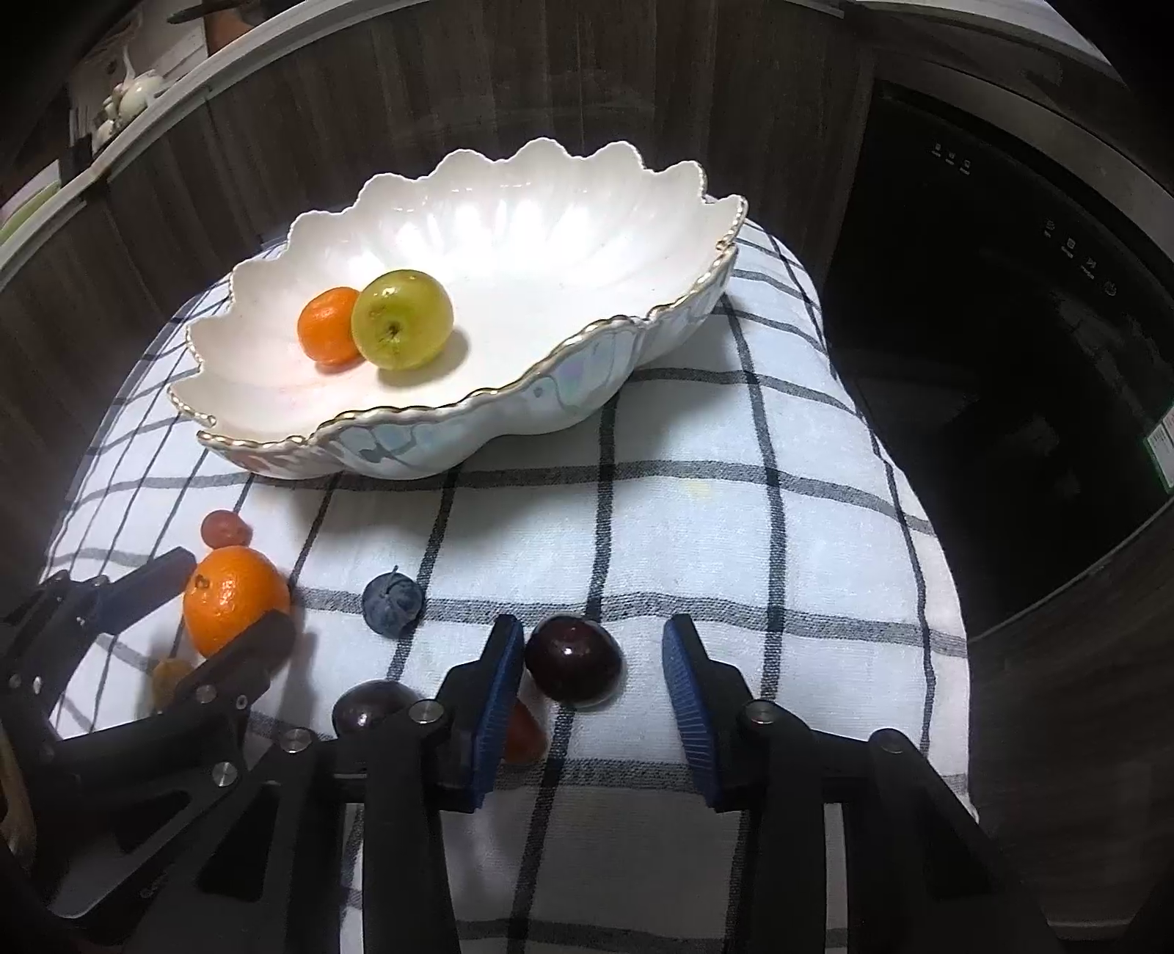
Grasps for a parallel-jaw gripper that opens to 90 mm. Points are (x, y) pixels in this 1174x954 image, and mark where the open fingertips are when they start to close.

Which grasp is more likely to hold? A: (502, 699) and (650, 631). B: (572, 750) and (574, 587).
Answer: B

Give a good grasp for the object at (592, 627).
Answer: [[479, 672], [681, 652]]

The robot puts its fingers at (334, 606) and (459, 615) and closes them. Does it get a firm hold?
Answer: Yes

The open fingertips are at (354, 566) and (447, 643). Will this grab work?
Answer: Yes

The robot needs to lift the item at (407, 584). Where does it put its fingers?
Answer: [[327, 584], [478, 622]]

